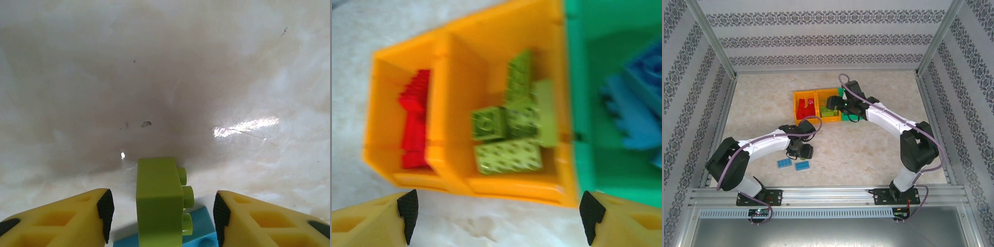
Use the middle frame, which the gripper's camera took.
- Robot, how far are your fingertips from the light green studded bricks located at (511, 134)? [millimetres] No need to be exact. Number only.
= 134
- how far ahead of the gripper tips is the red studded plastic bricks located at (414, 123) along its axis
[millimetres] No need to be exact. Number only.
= 174
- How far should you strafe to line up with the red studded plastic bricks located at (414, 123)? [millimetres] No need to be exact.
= left: 109
